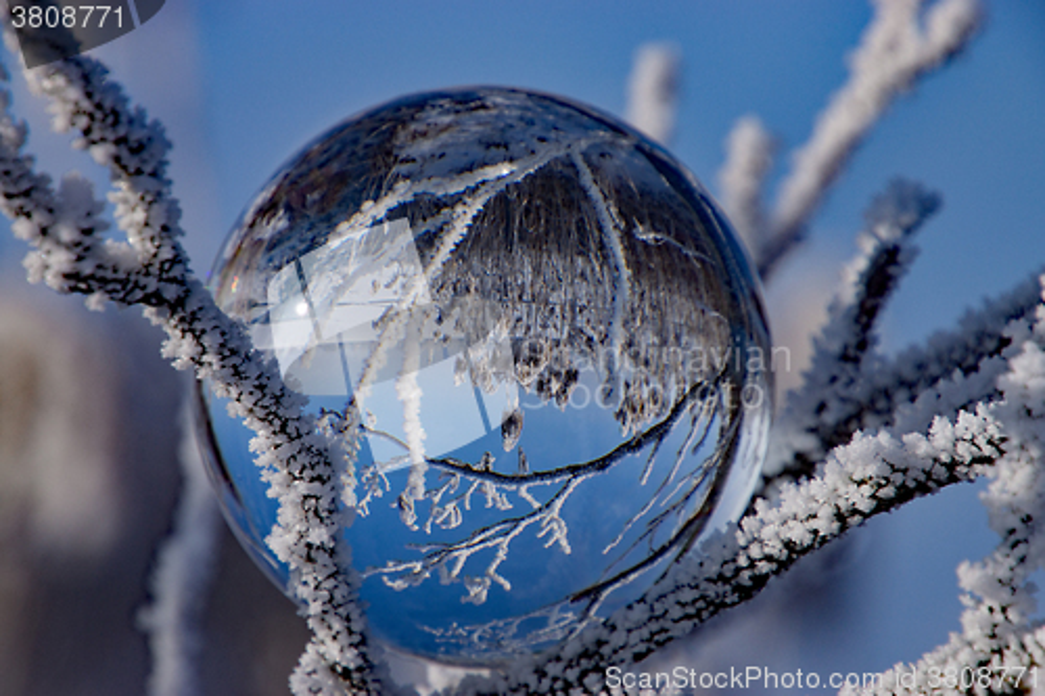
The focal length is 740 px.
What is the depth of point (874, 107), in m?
0.154
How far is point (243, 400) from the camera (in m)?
0.079
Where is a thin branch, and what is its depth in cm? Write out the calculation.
Pixel: (763, 548)
Edges: (462, 690), (993, 414)
Span in the image = sqrt((993 - 462)^2 + (690 - 414)^2) = 598 px
Actual span ≈ 7.1 cm
Distance from the camera = focal length * actual span / span in the image = 740 * 7.1 / 598 = 8.8 cm
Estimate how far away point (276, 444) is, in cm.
8.1
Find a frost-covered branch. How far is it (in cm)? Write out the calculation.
Pixel: (849, 335)
Edges: (786, 477), (914, 184)
Span in the image = sqrt((914 - 786)^2 + (477 - 184)^2) = 320 px
Actual span ≈ 5.8 cm
Distance from the camera = focal length * actual span / span in the image = 740 * 5.8 / 320 = 13.4 cm
